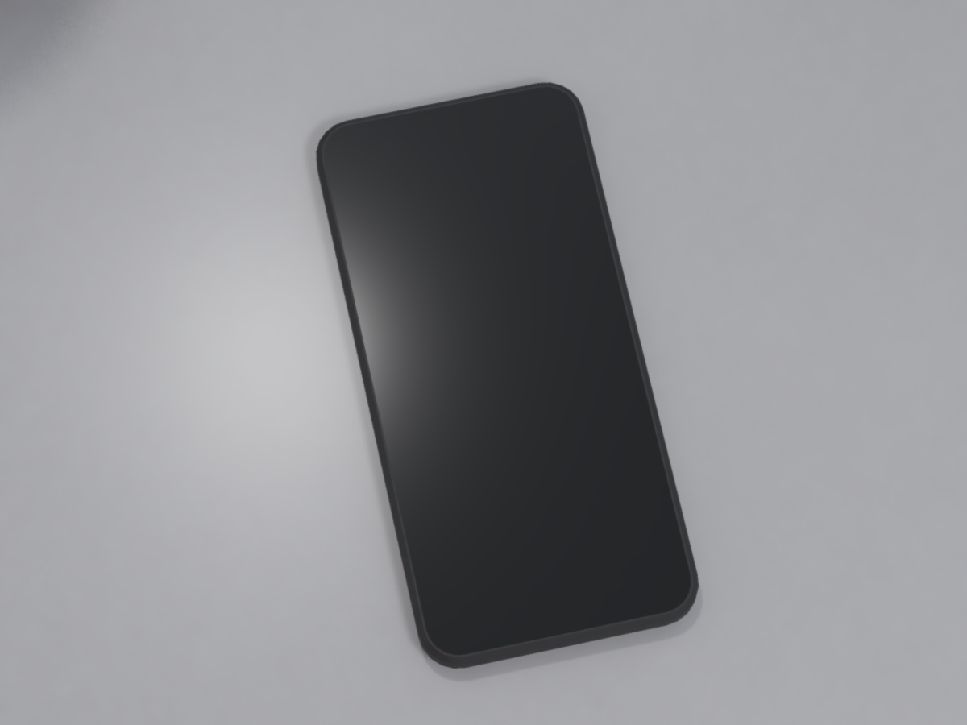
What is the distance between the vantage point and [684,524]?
767 mm

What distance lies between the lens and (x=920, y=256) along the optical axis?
2.612 feet

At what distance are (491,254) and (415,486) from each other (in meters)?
0.064

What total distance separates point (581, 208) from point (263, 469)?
0.105 metres

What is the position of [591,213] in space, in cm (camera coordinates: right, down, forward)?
(2.8, -3.8, 79.0)

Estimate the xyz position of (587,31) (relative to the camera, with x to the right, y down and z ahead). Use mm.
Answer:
(28, -87, 814)

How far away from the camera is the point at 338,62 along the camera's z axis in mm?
810

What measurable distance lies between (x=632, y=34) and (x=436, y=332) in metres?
0.100

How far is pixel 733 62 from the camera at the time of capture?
81.2cm

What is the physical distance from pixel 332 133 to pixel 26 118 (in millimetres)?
81

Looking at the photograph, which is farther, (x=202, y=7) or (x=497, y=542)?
(x=202, y=7)

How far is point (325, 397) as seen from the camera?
78.2 centimetres

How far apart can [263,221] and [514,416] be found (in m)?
0.085

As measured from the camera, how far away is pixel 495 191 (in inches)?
31.14

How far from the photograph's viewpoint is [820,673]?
2.503 feet

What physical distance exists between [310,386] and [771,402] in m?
0.117

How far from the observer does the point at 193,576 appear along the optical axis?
76.8 cm

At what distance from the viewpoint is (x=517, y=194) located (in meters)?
0.791

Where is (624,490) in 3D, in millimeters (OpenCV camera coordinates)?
(35, 32, 768)
